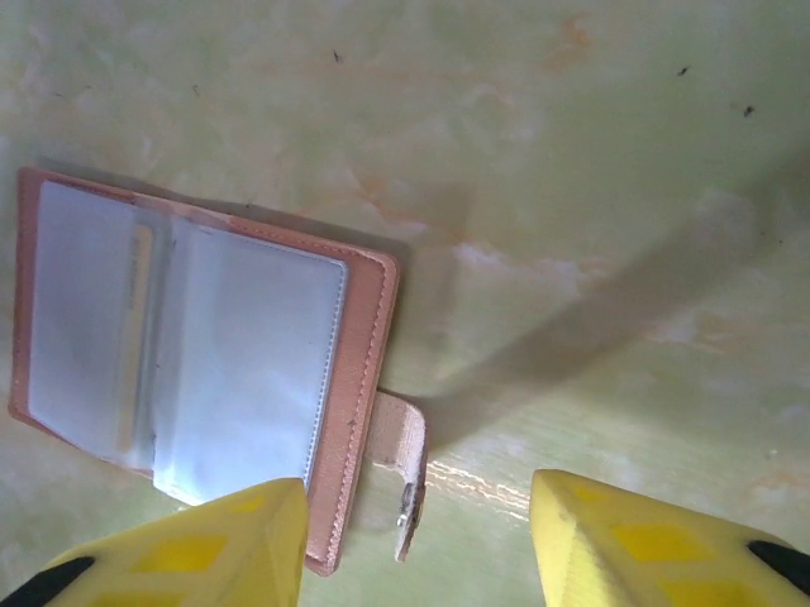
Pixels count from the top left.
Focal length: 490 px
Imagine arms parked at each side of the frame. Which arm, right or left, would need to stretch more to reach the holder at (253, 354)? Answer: Right.
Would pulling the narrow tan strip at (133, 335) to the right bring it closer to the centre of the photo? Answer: Yes.
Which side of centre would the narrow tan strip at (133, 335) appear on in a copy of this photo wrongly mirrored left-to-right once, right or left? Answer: Right.
